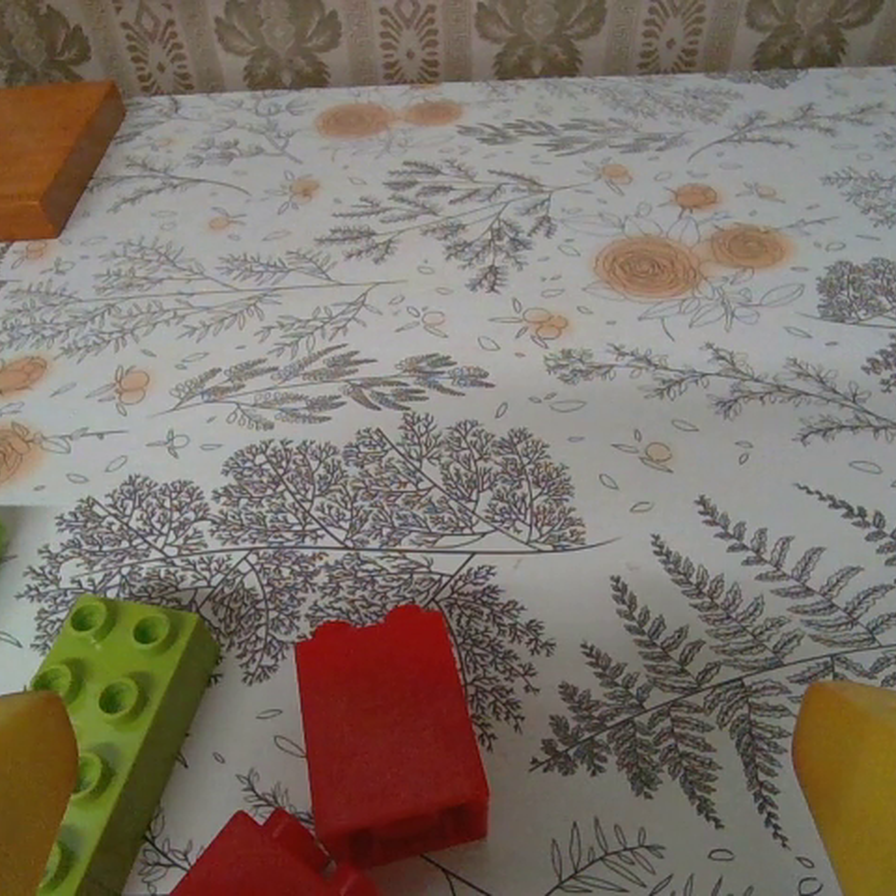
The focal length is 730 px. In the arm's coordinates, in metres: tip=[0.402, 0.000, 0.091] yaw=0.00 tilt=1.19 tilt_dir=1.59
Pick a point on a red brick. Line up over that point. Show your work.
Red brick: pixel (385, 728)
Where the gripper would land: (450, 838)
Gap right in the picture: about -0.012 m
Gap up in the picture: about 0.018 m
Picture right, in the arm's axes = (cos(yaw), sin(yaw)) = (cos(0.00), sin(0.00)) = (1.000, 0.000)
Picture up, in the arm's axes = (-sin(yaw), cos(yaw)) = (0.000, 1.000)
Move = gap right * picture right + gap up * picture up = -0.012 * (1.000, 0.000) + 0.018 * (0.000, 1.000) = (-0.012, 0.018) m
New position = tip + move = (0.402, 0.000) + (-0.012, 0.018) = (0.390, 0.018) m
Distance to move = sqrt((-0.012)^2 + 0.018^2) = 0.022 m
Lined up before the move (within 0.02 m)? 0.022 >= 0.02, so no
